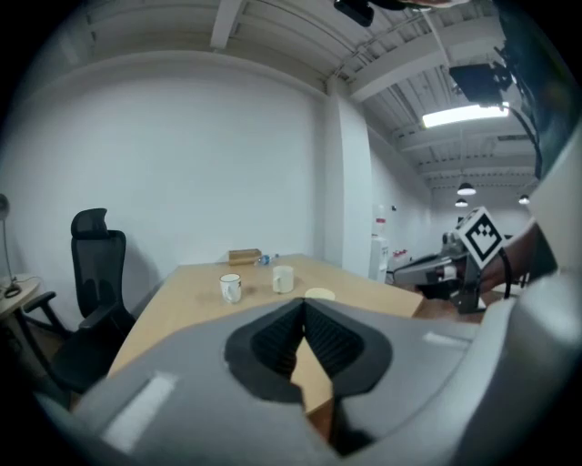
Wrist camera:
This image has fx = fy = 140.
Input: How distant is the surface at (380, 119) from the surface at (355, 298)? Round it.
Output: About 2.9 metres
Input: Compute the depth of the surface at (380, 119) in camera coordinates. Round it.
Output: About 1.8 metres
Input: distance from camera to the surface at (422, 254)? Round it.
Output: About 3.5 metres
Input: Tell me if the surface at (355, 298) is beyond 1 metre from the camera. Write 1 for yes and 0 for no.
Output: 0
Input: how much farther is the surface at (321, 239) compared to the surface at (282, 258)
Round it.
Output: About 0.3 metres
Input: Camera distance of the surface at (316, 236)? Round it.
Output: About 1.3 metres
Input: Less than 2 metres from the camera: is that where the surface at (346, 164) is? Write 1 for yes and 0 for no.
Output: 1
